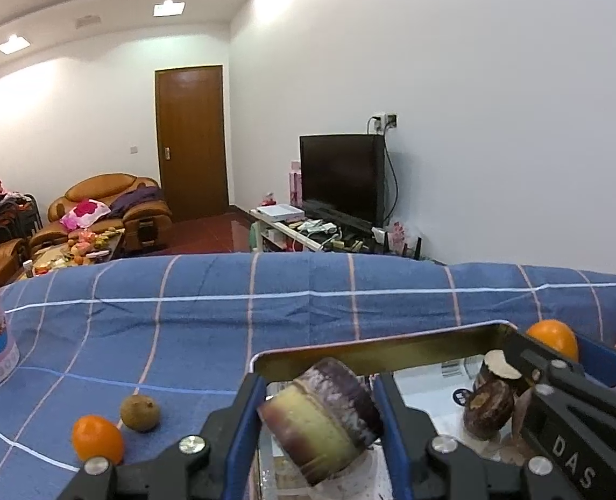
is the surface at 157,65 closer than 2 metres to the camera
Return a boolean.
False
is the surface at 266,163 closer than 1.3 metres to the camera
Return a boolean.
False
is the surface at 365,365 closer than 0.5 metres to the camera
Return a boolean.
True
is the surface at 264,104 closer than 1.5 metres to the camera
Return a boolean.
False
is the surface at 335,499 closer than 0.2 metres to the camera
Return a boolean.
True
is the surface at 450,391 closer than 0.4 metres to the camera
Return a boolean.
True
